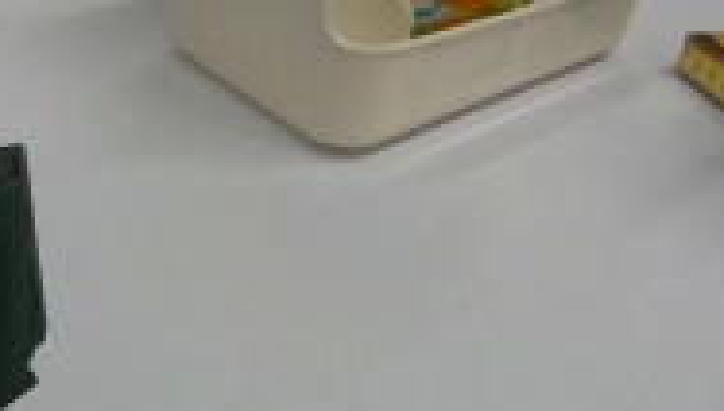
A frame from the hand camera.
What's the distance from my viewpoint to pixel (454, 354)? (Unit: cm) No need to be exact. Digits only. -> 25
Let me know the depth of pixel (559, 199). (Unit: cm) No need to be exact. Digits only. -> 33
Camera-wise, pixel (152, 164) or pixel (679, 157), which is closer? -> pixel (152, 164)
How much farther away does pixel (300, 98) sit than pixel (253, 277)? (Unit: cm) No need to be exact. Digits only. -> 6
